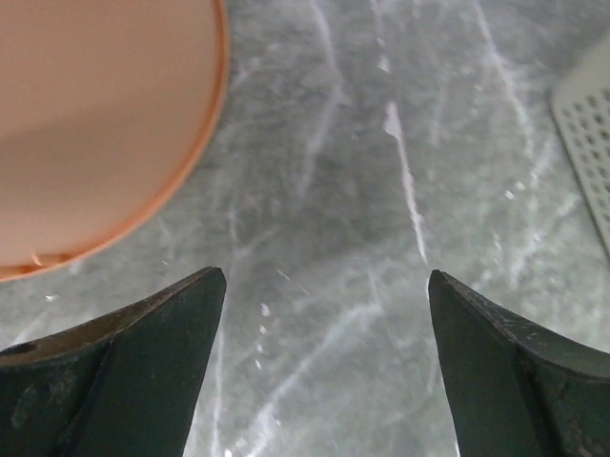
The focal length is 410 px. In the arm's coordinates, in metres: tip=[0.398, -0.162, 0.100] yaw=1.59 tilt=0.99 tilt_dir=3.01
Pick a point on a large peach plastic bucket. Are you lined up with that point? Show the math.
Large peach plastic bucket: pixel (83, 81)
Where the gripper would land if lowered vertically: (296, 274)
Gap right in the image ~ -0.117 m
Gap up in the image ~ 0.101 m
Image right, in the arm's axes = (cos(yaw), sin(yaw)) = (cos(1.59), sin(1.59)) = (-0.019, 1.000)
Image up, in the arm's axes = (-sin(yaw), cos(yaw)) = (-1.000, -0.019)
Move = gap right * image right + gap up * image up = -0.117 * (-0.019, 1.000) + 0.101 * (-1.000, -0.019) = (-0.099, -0.119) m
Target = tip + move = (0.398, -0.162) + (-0.099, -0.119) = (0.299, -0.281) m
Distance to move = sqrt((-0.099)**2 + (-0.119)**2) = 0.155 m
Lined up (within 0.02 m)? 0.155 >= 0.02, so no
